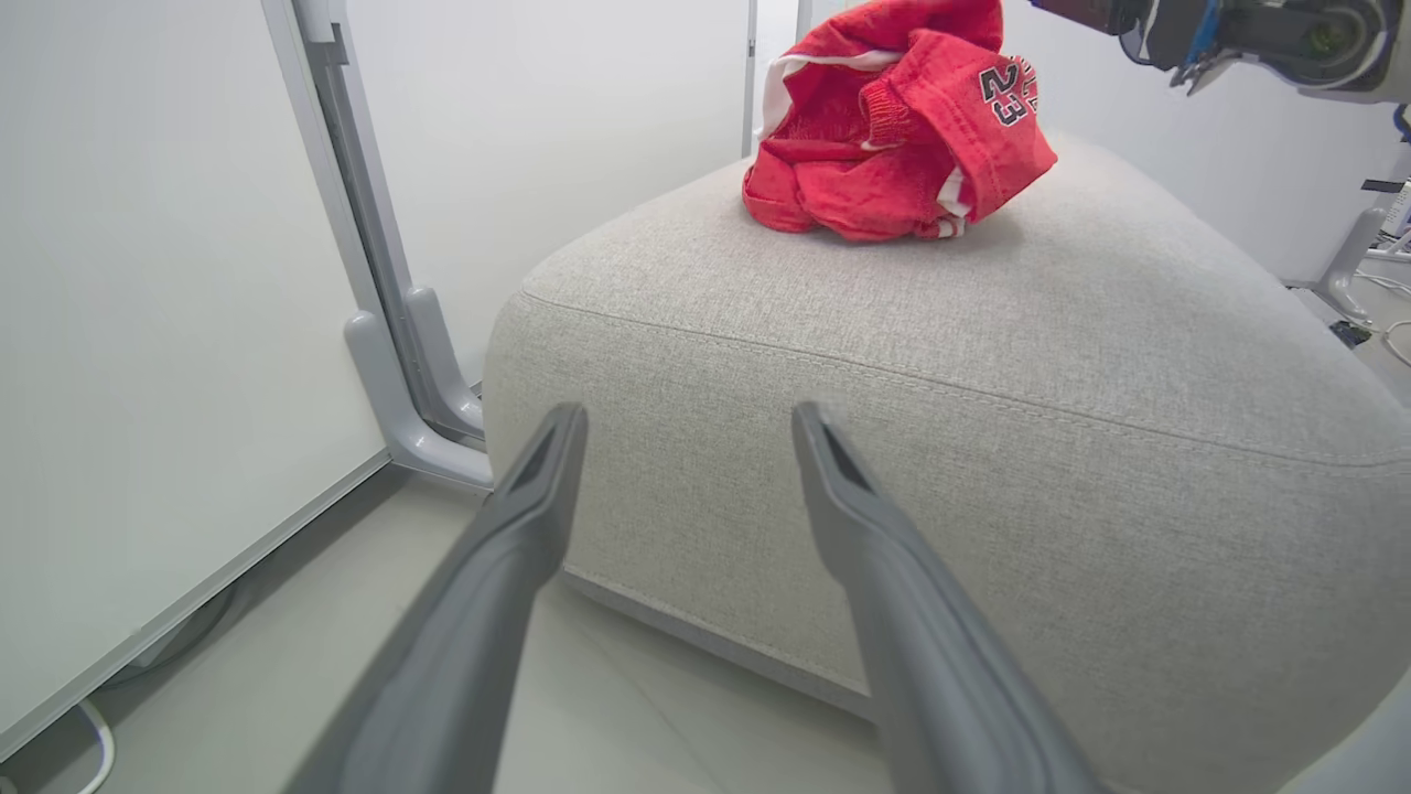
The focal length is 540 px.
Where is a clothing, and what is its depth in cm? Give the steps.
Pixel: (893, 122)
Edge pixels: (763, 121), (1037, 121)
Span in pixels = 1037 - 763 = 274 px
Physical span ≈ 17.4 cm
Distance = focal length · physical span / span in pixels = 540 · 17.4 / 274 = 34.3 cm
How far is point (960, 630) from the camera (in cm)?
6.2
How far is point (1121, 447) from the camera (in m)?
0.243
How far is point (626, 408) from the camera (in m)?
0.336
